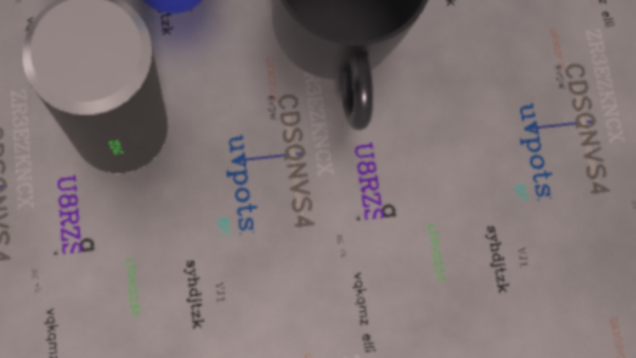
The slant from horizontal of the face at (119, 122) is 90°.
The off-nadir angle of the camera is 12°.
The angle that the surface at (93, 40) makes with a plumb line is 90°.
